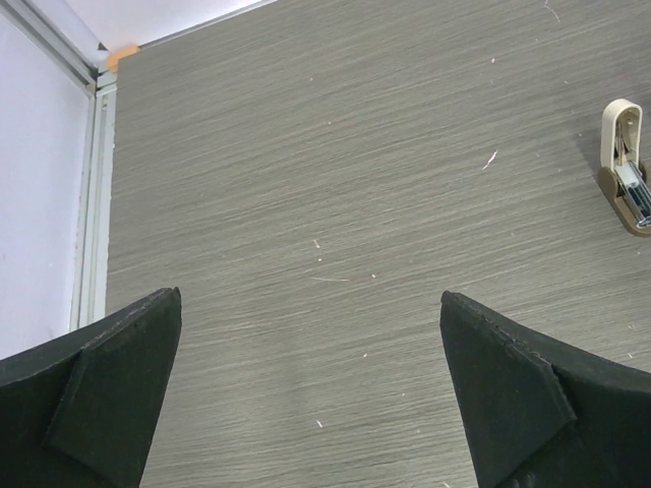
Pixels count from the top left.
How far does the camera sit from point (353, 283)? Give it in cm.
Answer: 41.1 centimetres
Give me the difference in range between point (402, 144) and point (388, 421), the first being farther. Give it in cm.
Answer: 9.5 centimetres
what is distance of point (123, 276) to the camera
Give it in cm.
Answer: 48.1 centimetres
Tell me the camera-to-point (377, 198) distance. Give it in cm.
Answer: 43.7 centimetres
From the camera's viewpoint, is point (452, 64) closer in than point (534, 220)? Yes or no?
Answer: no
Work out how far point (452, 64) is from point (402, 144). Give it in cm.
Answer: 11.0 centimetres
